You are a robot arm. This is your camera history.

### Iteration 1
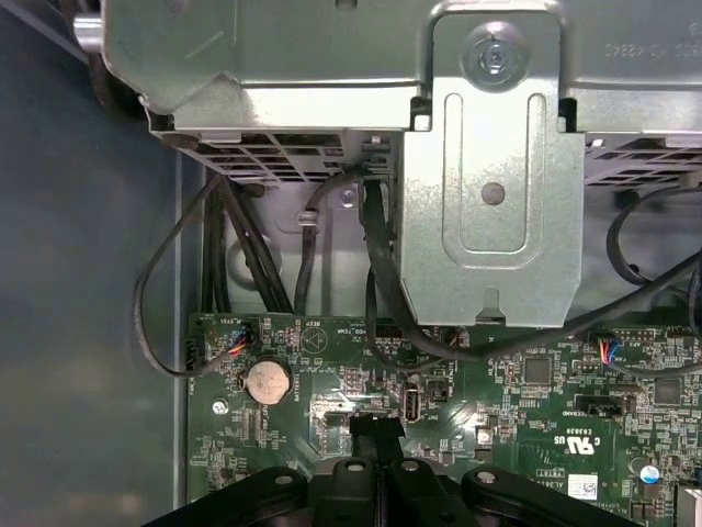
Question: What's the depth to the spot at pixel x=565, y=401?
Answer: ~19.9 cm


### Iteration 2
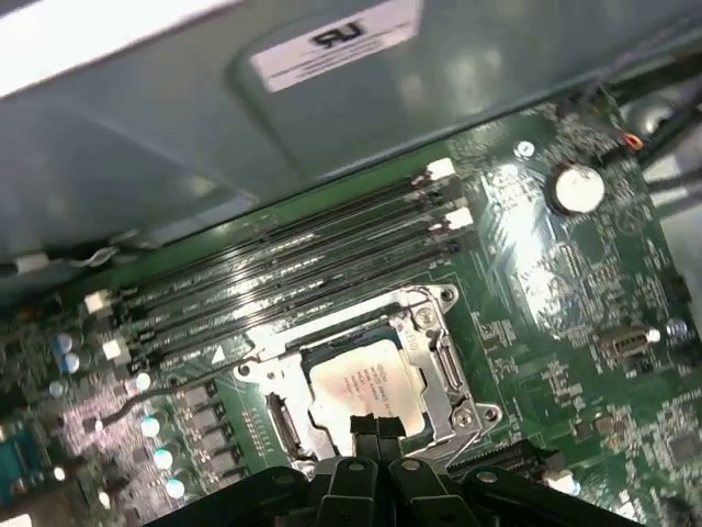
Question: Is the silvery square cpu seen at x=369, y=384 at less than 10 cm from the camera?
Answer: nope

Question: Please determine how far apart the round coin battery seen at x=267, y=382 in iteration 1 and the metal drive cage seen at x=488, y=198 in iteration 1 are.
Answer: ~13.3 cm

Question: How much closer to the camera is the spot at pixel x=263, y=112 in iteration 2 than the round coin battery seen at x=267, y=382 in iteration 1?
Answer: 10.4 cm

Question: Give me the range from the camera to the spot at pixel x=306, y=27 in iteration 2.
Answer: ~6.9 cm

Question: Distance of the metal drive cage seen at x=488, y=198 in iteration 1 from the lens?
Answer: ~11.7 cm

